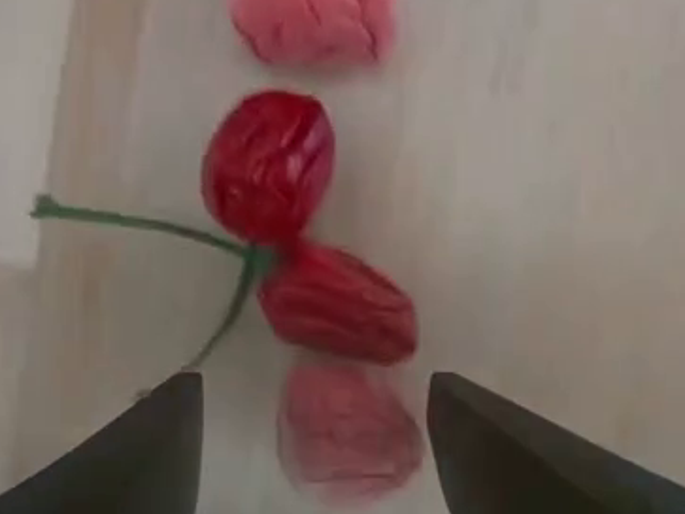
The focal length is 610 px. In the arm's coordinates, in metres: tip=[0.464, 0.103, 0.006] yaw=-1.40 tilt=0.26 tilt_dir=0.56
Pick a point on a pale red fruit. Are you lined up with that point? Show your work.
Pale red fruit: pixel (350, 429)
Spot straight below the gripper: (325, 389)
Error right in the image ~ 0.005 m
Error up in the image ~ -0.007 m
Image right, in the arm's axes = (cos(yaw), sin(yaw)) = (cos(-1.40), sin(-1.40)) = (0.170, -0.985)
Image up, in the arm's axes = (-sin(yaw), cos(yaw)) = (0.985, 0.170)
Move = error right * image right + error up * image up = 0.005 * (0.170, -0.985) + (-0.007) * (0.985, 0.170) = (-0.006, -0.006) m
New position = tip + move = (0.464, 0.103) + (-0.006, -0.006) = (0.458, 0.097) m
Distance to move = sqrt((-0.006)**2 + (-0.006)**2) = 0.008 m
Lined up (within 0.02 m)? 0.008 < 0.02, so yes
